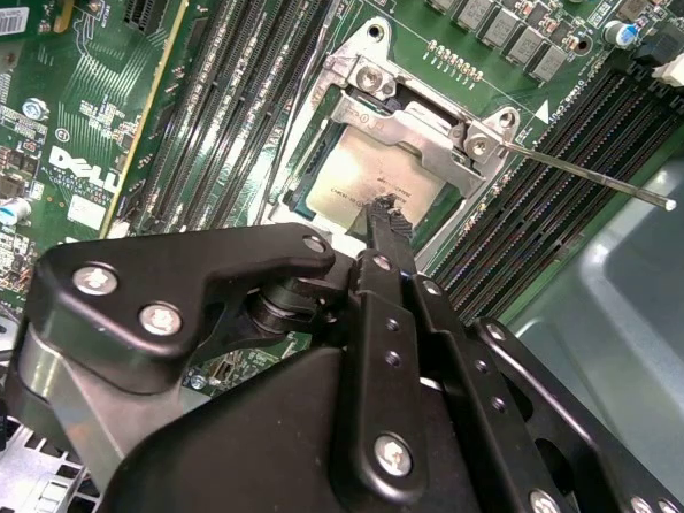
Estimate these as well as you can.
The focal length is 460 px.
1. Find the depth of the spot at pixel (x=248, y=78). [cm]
15.5 cm
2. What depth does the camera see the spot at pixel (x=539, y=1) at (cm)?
14.3 cm
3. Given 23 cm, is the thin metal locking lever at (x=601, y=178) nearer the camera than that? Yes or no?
Yes
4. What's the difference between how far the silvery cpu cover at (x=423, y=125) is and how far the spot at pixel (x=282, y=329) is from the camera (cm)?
4.3 cm
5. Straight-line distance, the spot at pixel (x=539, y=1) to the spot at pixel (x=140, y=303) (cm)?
14.8 cm
